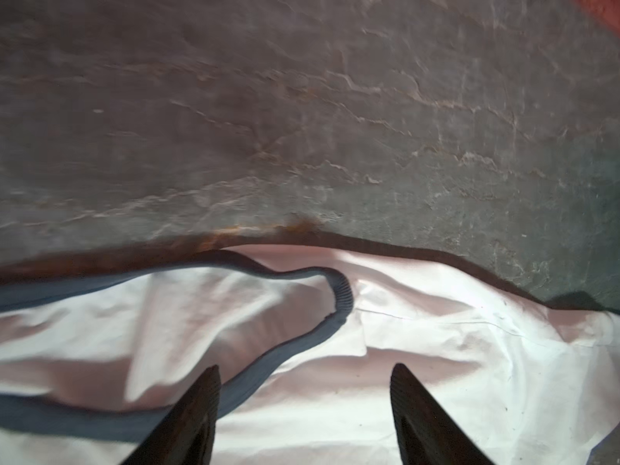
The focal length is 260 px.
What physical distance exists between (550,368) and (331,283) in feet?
0.884

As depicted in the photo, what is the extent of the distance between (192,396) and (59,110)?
0.159 metres

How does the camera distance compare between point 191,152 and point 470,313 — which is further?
point 470,313

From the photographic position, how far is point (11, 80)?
131 millimetres

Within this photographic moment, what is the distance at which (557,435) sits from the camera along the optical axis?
276 mm

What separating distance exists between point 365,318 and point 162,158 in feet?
0.580

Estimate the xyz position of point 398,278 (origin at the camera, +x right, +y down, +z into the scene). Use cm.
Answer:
(7.1, 3.5, 21.2)

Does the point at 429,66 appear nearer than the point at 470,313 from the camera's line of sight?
Yes

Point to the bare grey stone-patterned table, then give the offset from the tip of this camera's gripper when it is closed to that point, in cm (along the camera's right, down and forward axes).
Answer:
[298,120], offset (-0.6, -12.2, 8.5)

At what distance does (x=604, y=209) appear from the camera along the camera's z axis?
0.291 meters

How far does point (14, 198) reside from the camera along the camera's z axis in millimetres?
135

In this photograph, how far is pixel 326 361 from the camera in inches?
7.63

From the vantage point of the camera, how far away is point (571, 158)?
26.9 centimetres

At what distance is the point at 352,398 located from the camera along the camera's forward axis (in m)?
0.193

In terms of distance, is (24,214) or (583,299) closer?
(24,214)

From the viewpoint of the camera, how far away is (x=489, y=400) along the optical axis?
0.255m

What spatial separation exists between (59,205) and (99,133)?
4.3cm

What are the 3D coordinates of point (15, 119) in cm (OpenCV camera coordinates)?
(-15.3, -5.5, 13.3)
